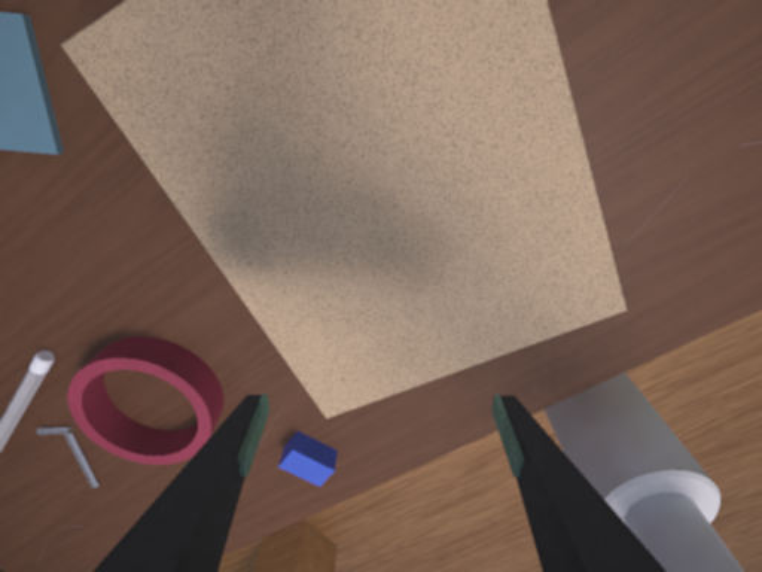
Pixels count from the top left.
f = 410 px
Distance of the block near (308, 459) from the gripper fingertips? about 7.2 in
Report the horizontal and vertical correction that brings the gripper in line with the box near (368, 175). left by 0.2 in, up by 2.5 in
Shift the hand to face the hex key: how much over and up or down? left by 9.3 in, down by 6.0 in
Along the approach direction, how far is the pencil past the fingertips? about 4.4 in
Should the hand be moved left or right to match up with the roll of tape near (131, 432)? left
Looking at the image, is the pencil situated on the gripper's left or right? left
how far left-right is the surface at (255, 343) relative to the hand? left by 3.3 in
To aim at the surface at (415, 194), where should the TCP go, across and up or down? right by 0.6 in, up by 2.2 in
